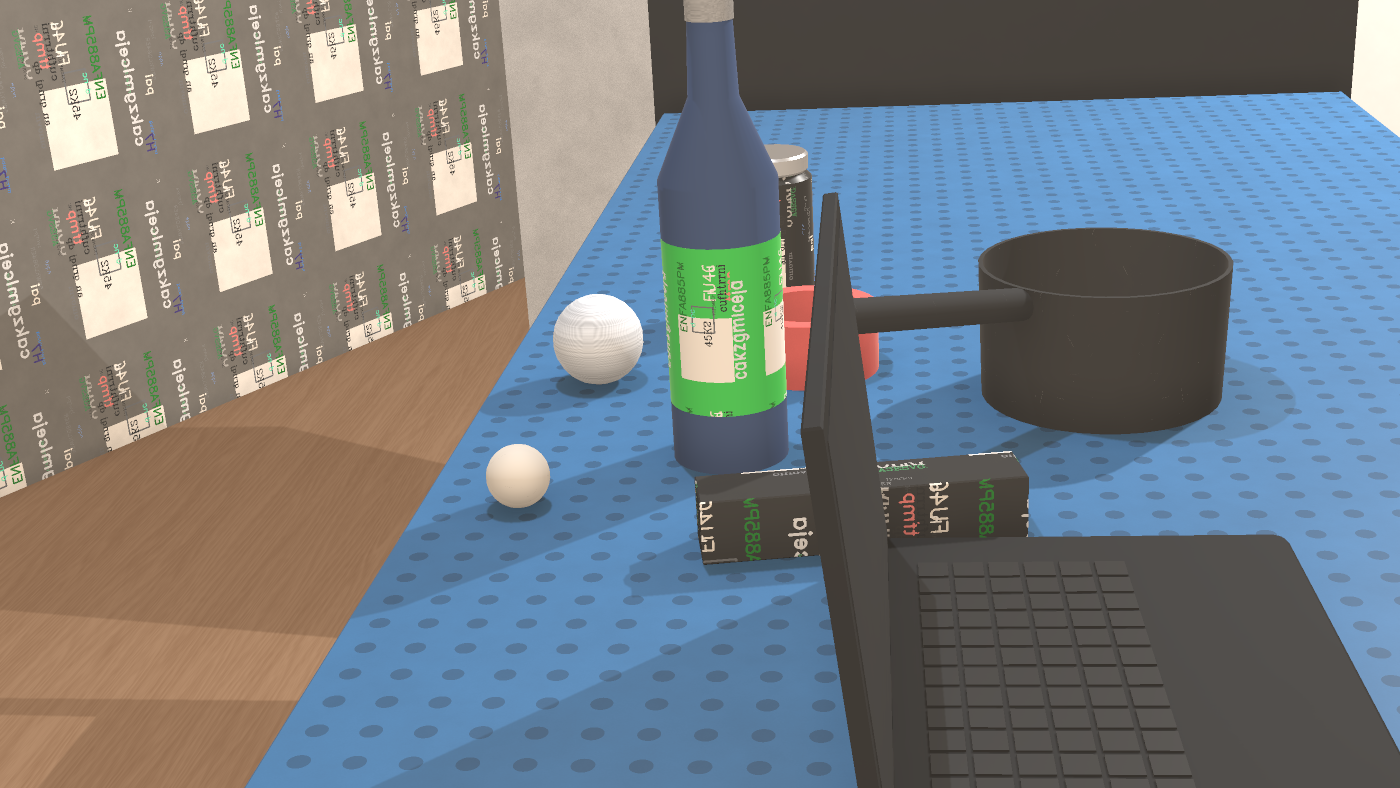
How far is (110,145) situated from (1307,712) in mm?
3277

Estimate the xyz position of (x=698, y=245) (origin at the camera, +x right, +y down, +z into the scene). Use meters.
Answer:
(-0.001, -0.091, 1.045)

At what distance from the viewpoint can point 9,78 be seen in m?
3.380

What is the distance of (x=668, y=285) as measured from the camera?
1.074 meters

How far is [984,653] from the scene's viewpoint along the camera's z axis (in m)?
0.839

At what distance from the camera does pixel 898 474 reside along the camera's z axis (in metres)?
0.984

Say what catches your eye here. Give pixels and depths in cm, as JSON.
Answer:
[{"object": "ball", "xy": [518, 475], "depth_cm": 104.2}, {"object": "laptop", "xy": [1064, 633], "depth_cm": 85.3}]

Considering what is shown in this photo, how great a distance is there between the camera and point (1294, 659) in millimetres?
820

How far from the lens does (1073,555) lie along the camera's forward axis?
936 millimetres

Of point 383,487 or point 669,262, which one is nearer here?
point 669,262

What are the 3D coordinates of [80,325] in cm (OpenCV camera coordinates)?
(-131.1, -14.5, 360.8)

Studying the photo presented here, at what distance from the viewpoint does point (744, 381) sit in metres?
1.075

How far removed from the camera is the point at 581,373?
1.243 m

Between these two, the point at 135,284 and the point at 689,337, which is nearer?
the point at 689,337

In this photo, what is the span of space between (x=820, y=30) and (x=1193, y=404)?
113.3 centimetres

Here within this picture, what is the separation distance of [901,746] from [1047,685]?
87 mm

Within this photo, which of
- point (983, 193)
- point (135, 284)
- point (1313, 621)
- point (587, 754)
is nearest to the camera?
point (587, 754)

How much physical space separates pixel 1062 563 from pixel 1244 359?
1.290 ft
